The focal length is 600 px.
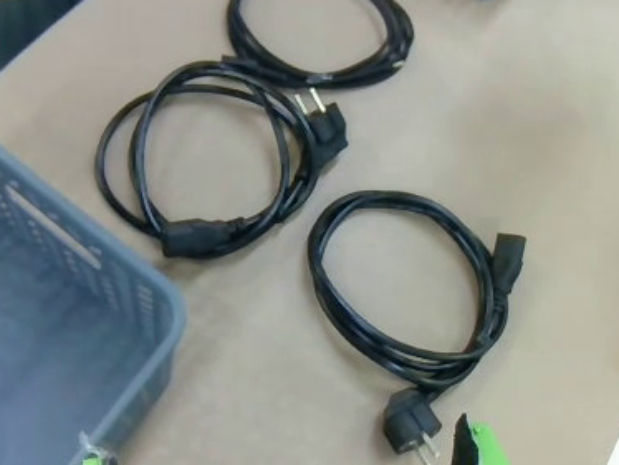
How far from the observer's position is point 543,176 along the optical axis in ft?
1.674

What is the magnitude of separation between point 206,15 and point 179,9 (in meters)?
0.026

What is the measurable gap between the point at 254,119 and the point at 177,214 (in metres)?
0.103

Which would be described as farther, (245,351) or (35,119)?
(35,119)

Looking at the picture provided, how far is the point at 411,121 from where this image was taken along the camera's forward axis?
50.7cm

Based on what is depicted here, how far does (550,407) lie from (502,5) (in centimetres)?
41.7

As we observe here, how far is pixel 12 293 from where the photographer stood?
390 millimetres

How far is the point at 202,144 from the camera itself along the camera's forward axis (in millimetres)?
463

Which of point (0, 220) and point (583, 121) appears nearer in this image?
point (0, 220)

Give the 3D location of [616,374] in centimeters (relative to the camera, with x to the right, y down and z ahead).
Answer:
(25.6, 11.2, 44.5)

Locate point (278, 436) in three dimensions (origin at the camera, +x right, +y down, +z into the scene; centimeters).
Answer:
(-2.0, 13.5, 38.4)

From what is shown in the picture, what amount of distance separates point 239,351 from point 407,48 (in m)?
0.313

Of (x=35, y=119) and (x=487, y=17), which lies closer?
(x=35, y=119)

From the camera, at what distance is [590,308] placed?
0.464m

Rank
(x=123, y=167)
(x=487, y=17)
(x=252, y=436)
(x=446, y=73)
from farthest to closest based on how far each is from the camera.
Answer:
1. (x=487, y=17)
2. (x=446, y=73)
3. (x=123, y=167)
4. (x=252, y=436)

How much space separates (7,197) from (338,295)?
0.228 meters

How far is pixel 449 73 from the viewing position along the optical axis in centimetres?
53.8

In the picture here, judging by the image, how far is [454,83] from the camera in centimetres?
53.4

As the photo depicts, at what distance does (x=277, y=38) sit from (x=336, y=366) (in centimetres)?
29.3

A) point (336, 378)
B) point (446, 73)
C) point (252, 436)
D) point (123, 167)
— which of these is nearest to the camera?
point (252, 436)

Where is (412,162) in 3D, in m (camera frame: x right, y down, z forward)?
(0.085, -0.058, 0.489)

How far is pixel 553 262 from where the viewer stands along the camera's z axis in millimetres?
476

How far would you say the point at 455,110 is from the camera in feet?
1.711
